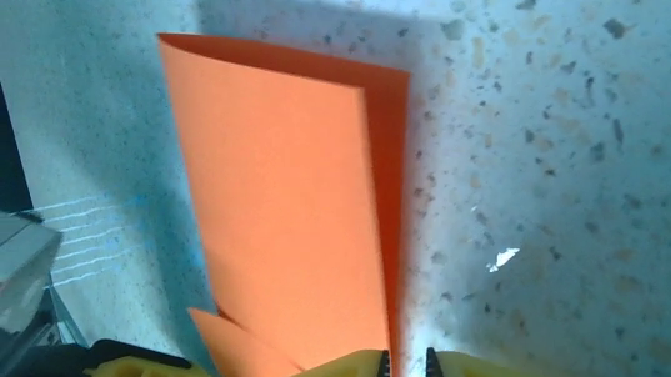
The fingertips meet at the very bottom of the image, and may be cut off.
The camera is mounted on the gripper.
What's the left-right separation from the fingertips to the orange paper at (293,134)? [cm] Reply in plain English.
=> Approximately 2.5 cm to the left.
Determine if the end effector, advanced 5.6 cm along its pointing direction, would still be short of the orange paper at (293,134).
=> No.
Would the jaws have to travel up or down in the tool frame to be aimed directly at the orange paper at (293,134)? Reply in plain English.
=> The gripper should go up.
